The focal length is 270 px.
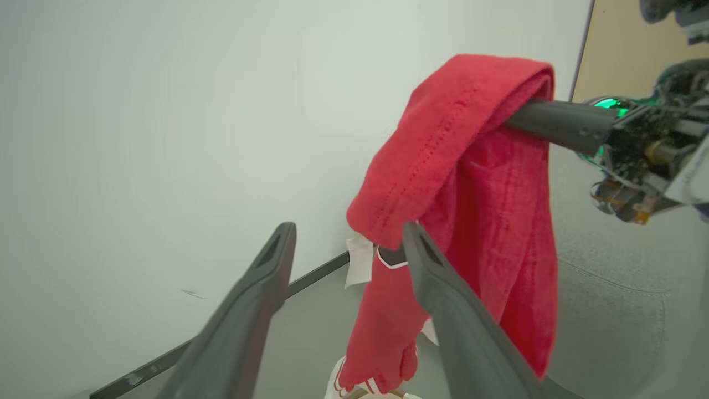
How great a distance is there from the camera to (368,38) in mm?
697

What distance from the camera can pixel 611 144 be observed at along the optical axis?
134 mm

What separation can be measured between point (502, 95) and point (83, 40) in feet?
2.051

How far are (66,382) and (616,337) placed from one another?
41.30 inches

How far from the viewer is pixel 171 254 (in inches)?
23.87

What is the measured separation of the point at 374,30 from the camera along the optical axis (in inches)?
27.55

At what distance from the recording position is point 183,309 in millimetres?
666

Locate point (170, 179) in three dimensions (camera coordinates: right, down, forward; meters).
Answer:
(-0.384, -0.070, 0.554)

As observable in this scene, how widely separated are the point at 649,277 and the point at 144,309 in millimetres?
946

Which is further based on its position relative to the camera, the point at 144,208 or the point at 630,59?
the point at 630,59

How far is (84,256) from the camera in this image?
0.505 meters

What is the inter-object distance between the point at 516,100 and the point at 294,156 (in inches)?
24.48

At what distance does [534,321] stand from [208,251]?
0.682 m

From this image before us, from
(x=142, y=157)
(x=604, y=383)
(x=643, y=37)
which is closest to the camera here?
(x=604, y=383)

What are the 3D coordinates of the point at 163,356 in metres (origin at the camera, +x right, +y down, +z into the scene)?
(-0.491, 0.368, 0.670)

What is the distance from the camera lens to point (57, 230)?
1.535 ft

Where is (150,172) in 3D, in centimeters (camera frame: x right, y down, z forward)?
(-40.9, -8.1, 52.8)

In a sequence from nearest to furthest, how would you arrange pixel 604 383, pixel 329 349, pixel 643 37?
pixel 604 383 → pixel 329 349 → pixel 643 37

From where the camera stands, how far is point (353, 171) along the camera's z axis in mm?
837

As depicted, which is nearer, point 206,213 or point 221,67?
point 221,67

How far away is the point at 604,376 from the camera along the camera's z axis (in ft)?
1.293

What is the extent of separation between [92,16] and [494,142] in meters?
0.626

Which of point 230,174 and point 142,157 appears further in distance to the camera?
point 230,174
